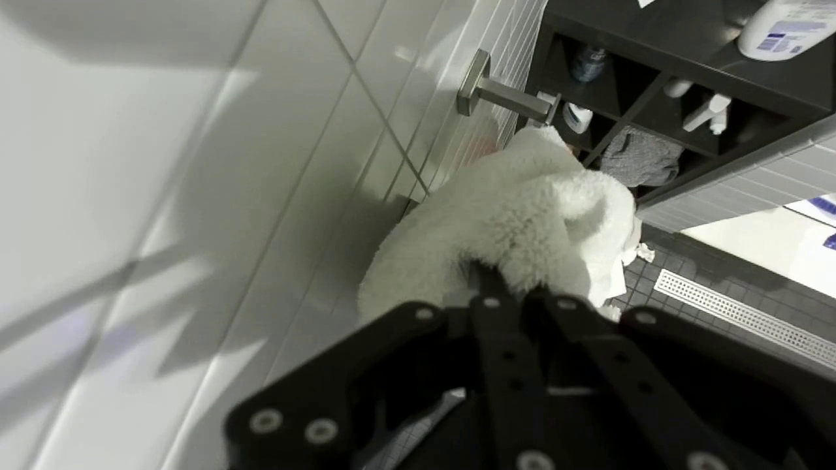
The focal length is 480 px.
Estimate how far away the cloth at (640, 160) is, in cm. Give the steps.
Actual span ≈ 17.6 cm
Edges: (607, 148), (676, 174)
Span in the image = √((676 - 607)² + (174 - 148)²) = 74 px
Depth = focal length × actual span / span in the image = 480 × 17.6 / 74 = 114.2 cm
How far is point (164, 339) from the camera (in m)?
0.17
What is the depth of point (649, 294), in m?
1.52
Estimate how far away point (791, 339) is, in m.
1.43
